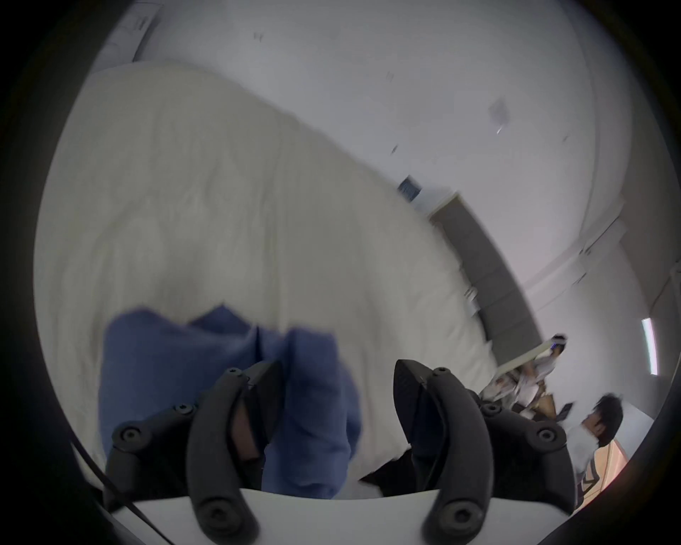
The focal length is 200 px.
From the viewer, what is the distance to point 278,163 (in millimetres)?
354

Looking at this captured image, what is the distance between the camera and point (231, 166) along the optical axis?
0.257m

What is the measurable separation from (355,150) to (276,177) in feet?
2.975

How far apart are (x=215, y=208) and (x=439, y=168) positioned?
143.8cm

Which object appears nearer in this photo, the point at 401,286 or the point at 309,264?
the point at 309,264

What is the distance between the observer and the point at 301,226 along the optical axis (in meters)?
0.308

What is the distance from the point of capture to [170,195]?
0.544 ft

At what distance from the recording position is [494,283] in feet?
3.005

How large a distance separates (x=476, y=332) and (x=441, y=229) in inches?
30.83

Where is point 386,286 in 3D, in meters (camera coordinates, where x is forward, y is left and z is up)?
(0.407, -0.093, -0.027)

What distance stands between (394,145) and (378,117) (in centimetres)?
20.9

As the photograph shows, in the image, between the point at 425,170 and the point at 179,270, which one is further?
the point at 425,170

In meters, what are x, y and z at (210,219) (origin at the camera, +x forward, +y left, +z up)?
(0.196, 0.150, 0.062)

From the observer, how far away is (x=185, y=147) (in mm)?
203

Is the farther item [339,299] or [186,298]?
[339,299]

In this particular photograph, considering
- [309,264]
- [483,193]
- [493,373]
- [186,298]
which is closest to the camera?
[186,298]

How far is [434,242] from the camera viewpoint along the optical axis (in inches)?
40.11

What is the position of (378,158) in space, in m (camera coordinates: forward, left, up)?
(1.085, -0.226, 0.697)

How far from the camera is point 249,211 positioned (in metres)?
0.246

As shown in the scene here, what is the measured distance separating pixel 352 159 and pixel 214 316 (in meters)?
0.895

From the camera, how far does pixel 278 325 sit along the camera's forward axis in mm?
202

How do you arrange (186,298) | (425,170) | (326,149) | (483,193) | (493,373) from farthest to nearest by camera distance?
(483,193)
(425,170)
(493,373)
(326,149)
(186,298)

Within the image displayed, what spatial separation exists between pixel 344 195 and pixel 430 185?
3.626 ft
